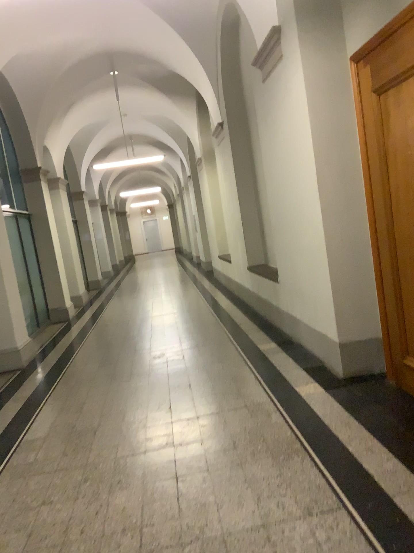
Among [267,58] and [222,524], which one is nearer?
[222,524]

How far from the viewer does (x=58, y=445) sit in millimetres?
3465

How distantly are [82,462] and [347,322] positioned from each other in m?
2.34

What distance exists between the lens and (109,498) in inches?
104

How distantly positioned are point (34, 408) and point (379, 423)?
310 centimetres

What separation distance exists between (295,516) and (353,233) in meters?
2.30

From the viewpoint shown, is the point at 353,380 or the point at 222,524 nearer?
the point at 222,524

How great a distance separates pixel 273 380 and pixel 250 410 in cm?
60

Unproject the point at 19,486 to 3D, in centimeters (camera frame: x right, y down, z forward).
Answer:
(-119, 138, 294)

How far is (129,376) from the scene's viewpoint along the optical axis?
482 centimetres

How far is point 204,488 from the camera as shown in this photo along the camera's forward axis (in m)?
2.59

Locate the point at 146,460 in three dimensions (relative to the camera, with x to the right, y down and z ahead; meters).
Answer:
(-0.39, 1.24, 3.02)

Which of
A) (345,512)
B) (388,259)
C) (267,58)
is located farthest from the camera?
(267,58)

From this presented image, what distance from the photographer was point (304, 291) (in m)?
4.49

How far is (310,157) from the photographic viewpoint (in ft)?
12.4

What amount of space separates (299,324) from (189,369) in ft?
4.05

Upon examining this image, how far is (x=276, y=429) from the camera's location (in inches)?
124

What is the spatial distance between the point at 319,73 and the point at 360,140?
0.71m

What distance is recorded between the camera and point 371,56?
3.13 m

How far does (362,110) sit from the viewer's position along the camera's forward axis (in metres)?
3.31

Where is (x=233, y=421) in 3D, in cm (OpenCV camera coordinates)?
(20, 111, 340)

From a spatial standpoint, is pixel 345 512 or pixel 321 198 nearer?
pixel 345 512

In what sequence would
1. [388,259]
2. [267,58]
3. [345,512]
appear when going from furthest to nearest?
[267,58] → [388,259] → [345,512]
